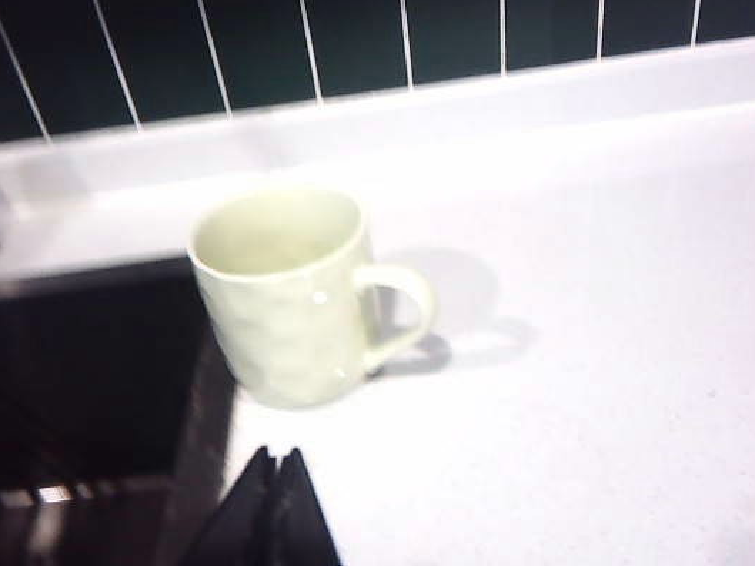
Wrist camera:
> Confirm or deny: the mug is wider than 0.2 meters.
nope
